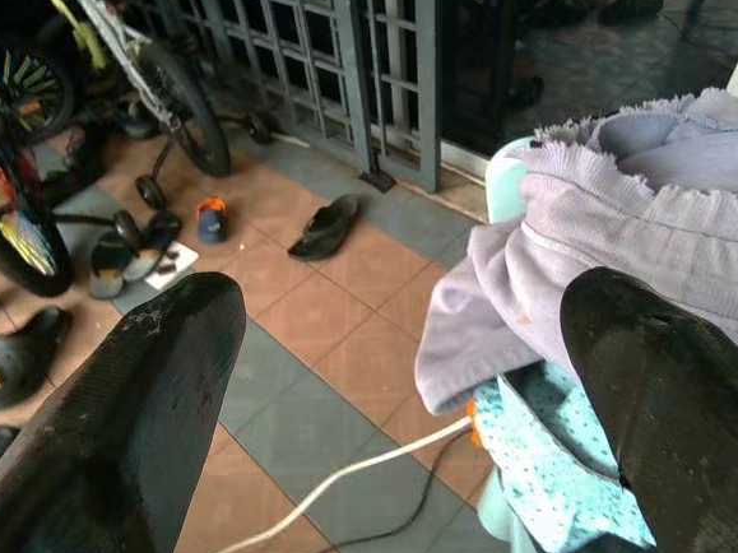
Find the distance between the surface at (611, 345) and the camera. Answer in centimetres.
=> 8.3 centimeters
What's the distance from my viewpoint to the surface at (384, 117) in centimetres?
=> 120.9 centimeters
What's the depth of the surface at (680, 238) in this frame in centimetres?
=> 18.6 centimeters
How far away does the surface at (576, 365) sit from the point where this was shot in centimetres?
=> 9.8 centimeters
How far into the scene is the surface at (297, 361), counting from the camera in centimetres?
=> 99.2 centimeters
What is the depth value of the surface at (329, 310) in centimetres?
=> 105.2 centimeters
